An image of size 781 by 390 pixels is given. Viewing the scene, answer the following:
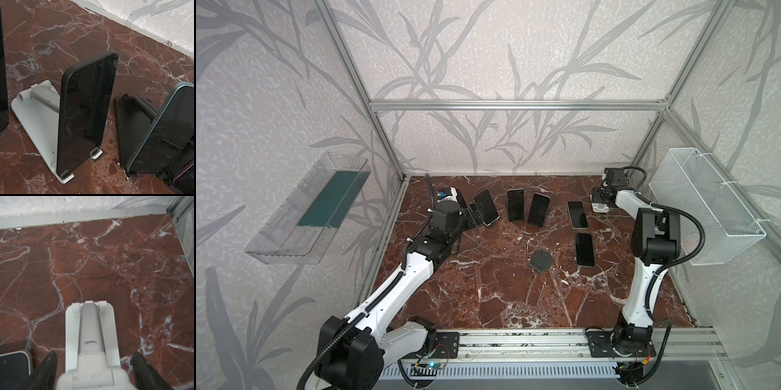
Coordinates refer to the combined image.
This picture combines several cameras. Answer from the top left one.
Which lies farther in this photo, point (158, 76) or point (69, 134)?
point (158, 76)

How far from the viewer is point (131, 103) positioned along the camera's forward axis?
0.413 metres

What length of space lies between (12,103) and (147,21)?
14.28 inches

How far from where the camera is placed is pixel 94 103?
27.1cm

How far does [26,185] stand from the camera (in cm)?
30.6

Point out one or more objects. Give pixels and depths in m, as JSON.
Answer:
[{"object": "teal phone", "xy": [173, 127], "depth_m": 0.318}, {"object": "black phone", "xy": [85, 112], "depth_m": 0.268}, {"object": "white stand", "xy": [35, 116], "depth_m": 0.331}]

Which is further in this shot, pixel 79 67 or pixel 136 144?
pixel 136 144

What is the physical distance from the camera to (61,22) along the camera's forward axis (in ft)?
1.458

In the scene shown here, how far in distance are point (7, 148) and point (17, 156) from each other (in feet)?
0.049

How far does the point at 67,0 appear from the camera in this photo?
0.474m

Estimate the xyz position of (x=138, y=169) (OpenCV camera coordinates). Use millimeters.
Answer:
(61, 96, 352)

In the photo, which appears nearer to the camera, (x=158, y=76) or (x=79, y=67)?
(x=79, y=67)

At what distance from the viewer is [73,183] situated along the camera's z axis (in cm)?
33.1

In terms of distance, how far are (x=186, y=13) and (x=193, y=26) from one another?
4.5 cm

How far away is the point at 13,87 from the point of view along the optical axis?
0.350m

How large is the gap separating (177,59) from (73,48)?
256 mm

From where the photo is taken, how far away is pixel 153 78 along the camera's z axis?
1.608 ft

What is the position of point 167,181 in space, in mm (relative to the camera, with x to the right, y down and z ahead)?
(113, 125, 390)
